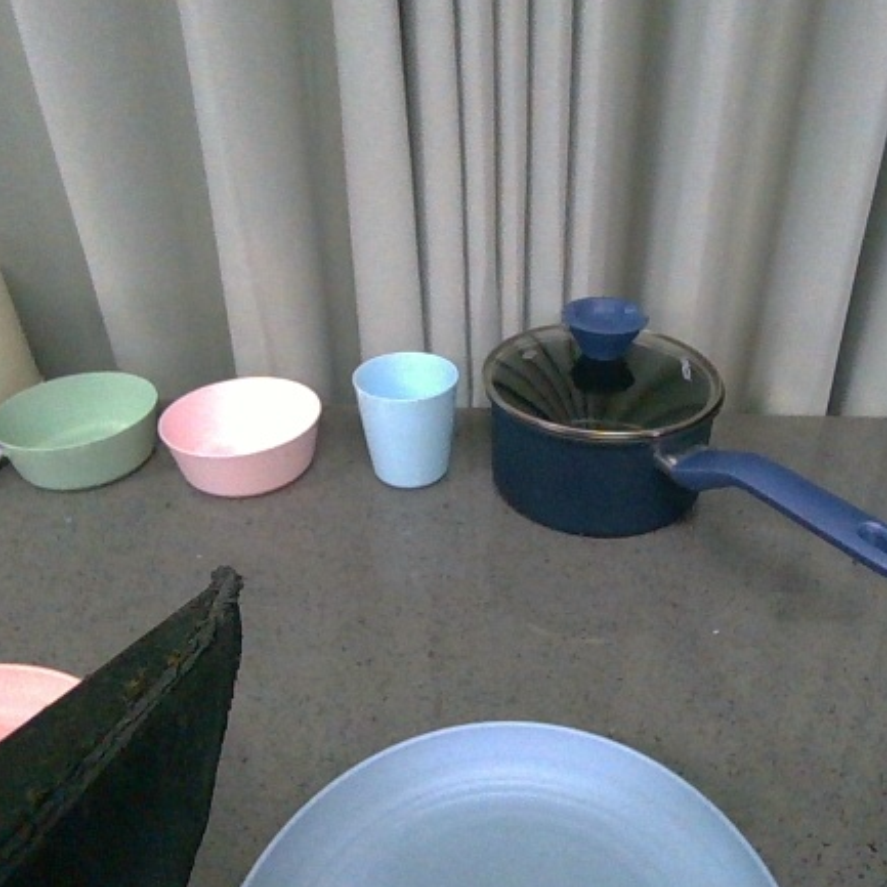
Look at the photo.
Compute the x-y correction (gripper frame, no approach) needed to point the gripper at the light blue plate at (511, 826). 0.7 centimetres to the left, 27.2 centimetres down
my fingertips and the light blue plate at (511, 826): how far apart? 31.1 centimetres
